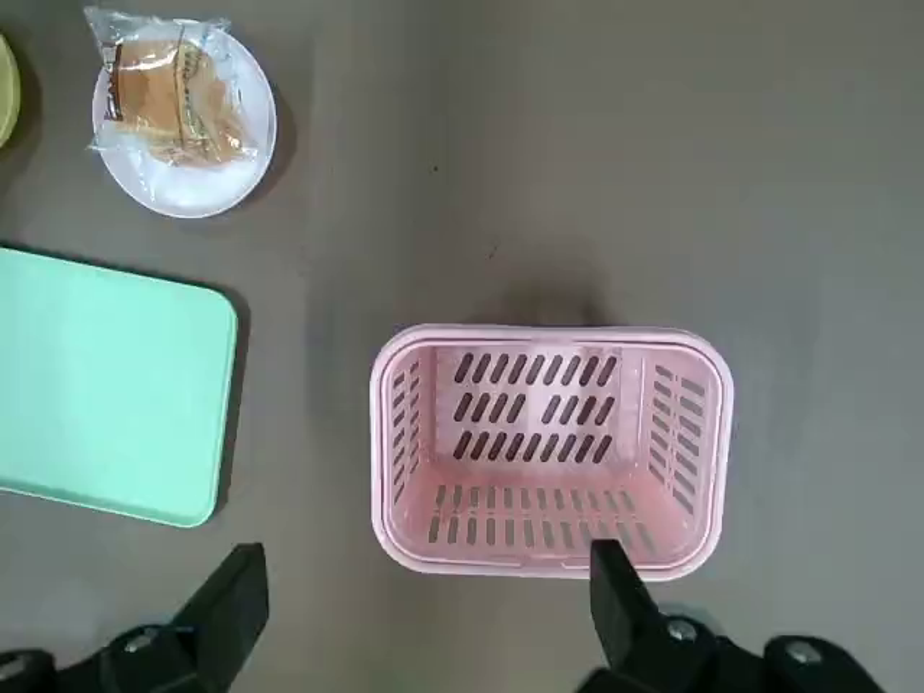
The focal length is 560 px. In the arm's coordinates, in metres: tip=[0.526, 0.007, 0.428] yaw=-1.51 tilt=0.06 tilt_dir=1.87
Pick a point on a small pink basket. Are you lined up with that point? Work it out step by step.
Small pink basket: pixel (399, 435)
Going straight down, the gripper lands at: (480, 348)
Error right in the picture ≈ -0.067 m
Error up in the picture ≈ -0.061 m
Picture right, in the arm's axes = (cos(yaw), sin(yaw)) = (cos(-1.51), sin(-1.51)) = (0.061, -0.998)
Picture up, in the arm's axes = (-sin(yaw), cos(yaw)) = (0.998, 0.061)
Move = error right * picture right + error up * picture up = -0.067 * (0.061, -0.998) + (-0.061) * (0.998, 0.061) = (-0.065, 0.063) m
Target = tip + move = (0.526, 0.007) + (-0.065, 0.063) = (0.461, 0.070) m
Distance to move = sqrt((-0.065)^2 + 0.063^2) = 0.091 m
Lined up (within 0.02 m)? 0.091 >= 0.02, so no
